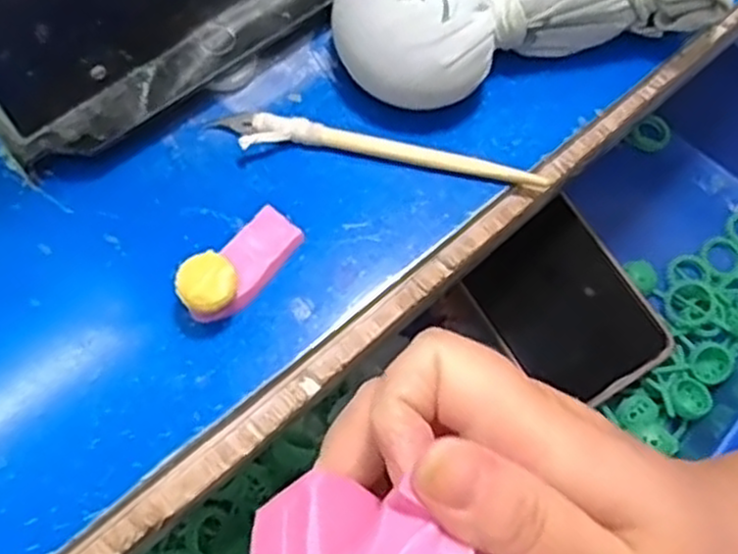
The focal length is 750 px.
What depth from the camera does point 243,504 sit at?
1.063 ft

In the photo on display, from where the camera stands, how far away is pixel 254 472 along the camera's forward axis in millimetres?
329

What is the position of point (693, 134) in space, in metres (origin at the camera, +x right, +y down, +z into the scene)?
(0.183, -0.080, 0.425)

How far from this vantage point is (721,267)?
406 mm

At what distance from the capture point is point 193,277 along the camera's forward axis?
0.740 ft

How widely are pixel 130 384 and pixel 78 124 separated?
90 millimetres

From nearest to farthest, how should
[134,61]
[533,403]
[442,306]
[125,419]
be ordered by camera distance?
[533,403]
[125,419]
[134,61]
[442,306]

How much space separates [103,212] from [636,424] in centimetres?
26.6

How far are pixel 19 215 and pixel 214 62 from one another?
0.085 metres

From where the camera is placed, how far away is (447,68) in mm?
248

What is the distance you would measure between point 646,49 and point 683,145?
164 mm

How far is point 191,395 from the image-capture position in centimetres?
23.0

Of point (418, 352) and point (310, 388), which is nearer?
point (418, 352)

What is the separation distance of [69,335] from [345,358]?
0.088 m

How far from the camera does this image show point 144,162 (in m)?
0.262

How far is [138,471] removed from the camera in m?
0.221

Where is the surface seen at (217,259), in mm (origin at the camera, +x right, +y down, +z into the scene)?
(-47, -5, 230)

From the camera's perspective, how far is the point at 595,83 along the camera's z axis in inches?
10.97

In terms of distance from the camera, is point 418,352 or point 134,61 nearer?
point 418,352

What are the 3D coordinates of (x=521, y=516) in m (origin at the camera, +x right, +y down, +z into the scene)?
(0.032, 0.051, 0.159)

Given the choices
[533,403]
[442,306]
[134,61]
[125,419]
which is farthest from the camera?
[442,306]

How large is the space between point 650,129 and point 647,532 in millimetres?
319
